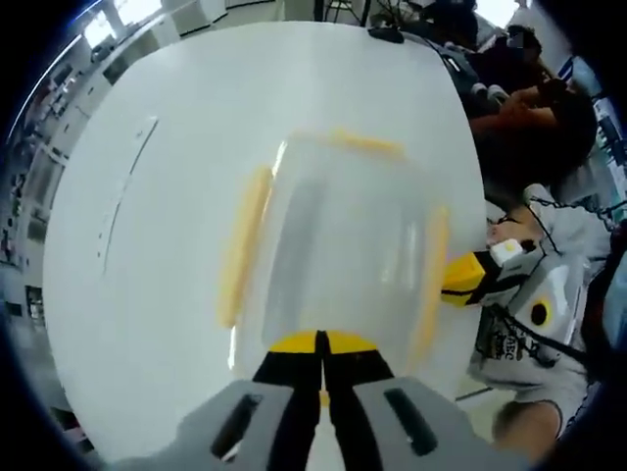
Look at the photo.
Operator: I'd like to know which is nearer the camera: the surface at <337, 147> or the surface at <379, 288>.
Robot: surface at <379, 288>
Operator: Do you think the surface at <453, 315> or the surface at <175, 95> is closer to the camera?
Robot: surface at <453, 315>
Operator: What depth does the camera see the surface at <163, 240> at (m)? Digits only.
Robot: 0.200
Operator: The surface at <398, 196> — depth (m)? Digits only.
Robot: 0.217
Operator: Is the surface at <200, 114> more distant from the camera than 0.1 metres?
Robot: Yes
